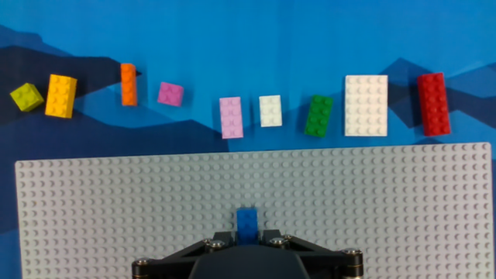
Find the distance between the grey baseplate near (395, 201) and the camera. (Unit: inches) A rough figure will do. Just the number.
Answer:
11
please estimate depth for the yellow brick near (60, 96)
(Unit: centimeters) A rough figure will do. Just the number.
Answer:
28
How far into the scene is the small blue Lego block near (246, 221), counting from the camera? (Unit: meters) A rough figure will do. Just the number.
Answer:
0.26
